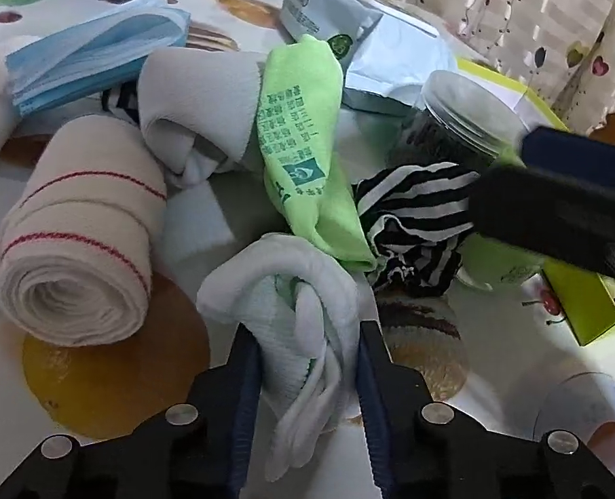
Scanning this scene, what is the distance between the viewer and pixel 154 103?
12.0 centimetres

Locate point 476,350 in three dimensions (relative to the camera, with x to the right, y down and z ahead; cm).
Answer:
(7.7, 4.7, 17.8)

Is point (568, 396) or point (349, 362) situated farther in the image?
point (568, 396)

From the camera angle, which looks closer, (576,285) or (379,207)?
(379,207)

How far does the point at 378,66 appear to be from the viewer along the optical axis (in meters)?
0.239

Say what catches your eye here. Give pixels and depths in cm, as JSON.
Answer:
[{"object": "grey sock", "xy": [197, 104], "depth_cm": 12.8}, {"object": "beige rolled bandage", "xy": [81, 240], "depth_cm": 9.0}, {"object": "green sock", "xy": [305, 152], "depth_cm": 14.9}]

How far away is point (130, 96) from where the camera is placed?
6.67 inches

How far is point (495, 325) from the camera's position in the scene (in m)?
0.193

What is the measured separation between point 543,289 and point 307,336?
191 millimetres

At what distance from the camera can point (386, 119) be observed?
28.1cm

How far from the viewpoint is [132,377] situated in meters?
0.121

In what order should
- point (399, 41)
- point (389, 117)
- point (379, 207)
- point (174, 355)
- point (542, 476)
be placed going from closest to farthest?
point (542, 476) < point (174, 355) < point (379, 207) < point (399, 41) < point (389, 117)

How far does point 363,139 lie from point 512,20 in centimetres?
70.0

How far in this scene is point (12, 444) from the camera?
0.092 meters

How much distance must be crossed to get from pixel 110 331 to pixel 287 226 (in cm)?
9.7

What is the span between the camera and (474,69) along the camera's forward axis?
0.365m

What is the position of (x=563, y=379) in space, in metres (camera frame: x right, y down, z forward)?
(0.136, 0.071, 0.186)

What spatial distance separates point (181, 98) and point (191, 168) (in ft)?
0.086
